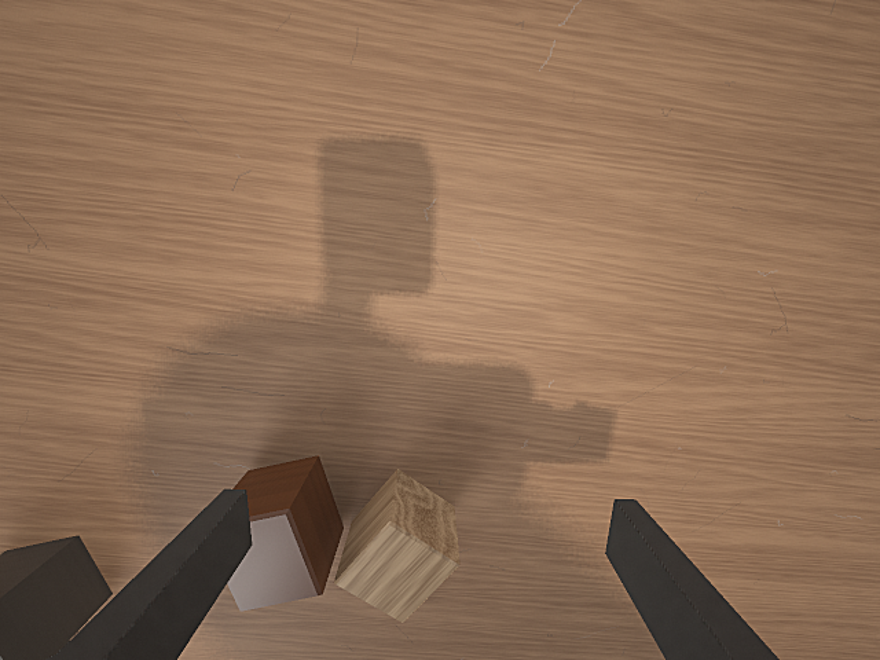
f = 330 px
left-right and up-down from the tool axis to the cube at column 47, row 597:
15.5 cm left / 6.6 cm down
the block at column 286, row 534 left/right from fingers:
4.9 cm left
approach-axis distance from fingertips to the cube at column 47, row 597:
3.4 cm
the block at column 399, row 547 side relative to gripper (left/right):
left
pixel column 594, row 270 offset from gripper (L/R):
6.2 cm right
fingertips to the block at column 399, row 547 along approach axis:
2.5 cm
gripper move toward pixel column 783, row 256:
13.4 cm right / 6.7 cm up / 5.6 cm forward
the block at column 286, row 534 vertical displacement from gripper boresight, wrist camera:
2.4 cm down
